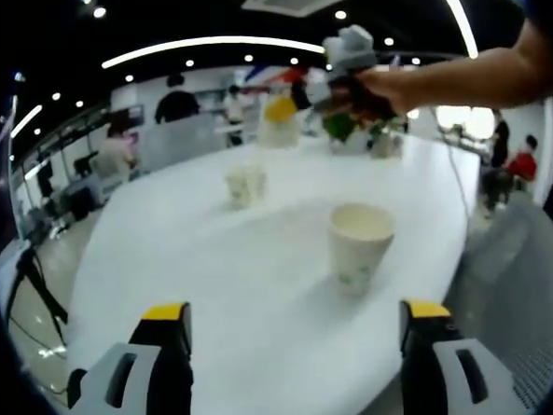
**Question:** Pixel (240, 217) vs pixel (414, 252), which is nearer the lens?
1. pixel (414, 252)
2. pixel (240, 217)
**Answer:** 1

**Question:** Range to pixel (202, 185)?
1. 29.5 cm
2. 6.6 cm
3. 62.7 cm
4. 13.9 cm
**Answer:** 3

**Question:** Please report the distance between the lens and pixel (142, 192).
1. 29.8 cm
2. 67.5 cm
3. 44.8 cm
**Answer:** 2

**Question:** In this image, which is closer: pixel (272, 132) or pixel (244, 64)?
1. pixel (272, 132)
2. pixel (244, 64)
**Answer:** 1

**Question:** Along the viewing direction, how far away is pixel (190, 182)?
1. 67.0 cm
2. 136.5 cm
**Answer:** 1

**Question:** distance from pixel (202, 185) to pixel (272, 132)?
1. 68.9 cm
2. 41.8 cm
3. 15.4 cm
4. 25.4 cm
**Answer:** 2

